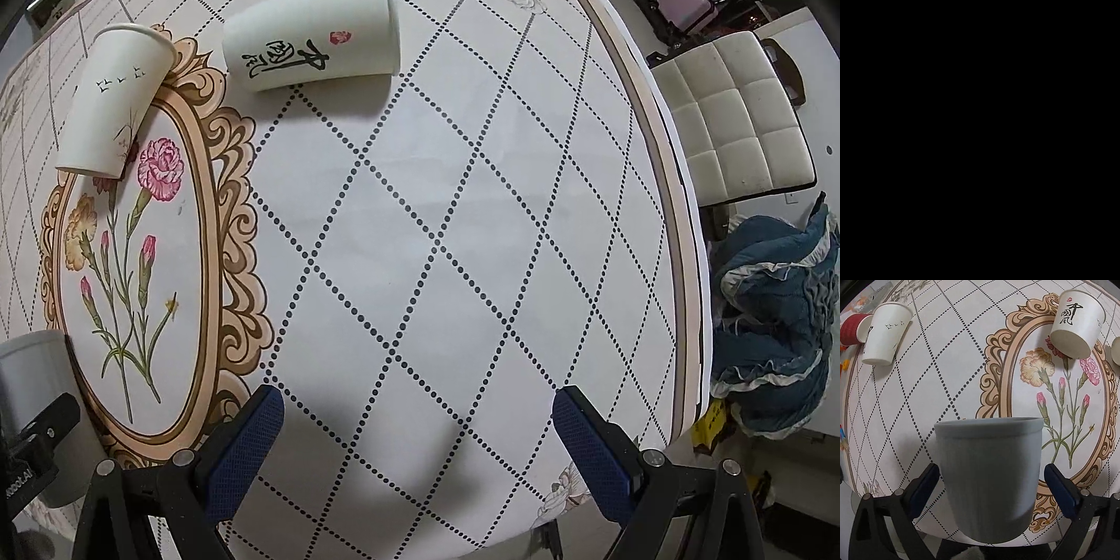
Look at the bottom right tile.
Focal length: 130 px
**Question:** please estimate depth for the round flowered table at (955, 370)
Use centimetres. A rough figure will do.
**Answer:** 15 centimetres.

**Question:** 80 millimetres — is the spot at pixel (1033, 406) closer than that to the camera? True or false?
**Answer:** False.

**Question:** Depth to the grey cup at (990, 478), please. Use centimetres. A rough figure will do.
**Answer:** 7 centimetres.

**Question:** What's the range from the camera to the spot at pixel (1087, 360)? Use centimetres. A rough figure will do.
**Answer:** 13 centimetres.

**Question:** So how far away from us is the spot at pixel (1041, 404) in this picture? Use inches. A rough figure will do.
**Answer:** 6 inches.

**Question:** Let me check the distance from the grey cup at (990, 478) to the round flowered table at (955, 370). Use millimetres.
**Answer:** 128 millimetres.

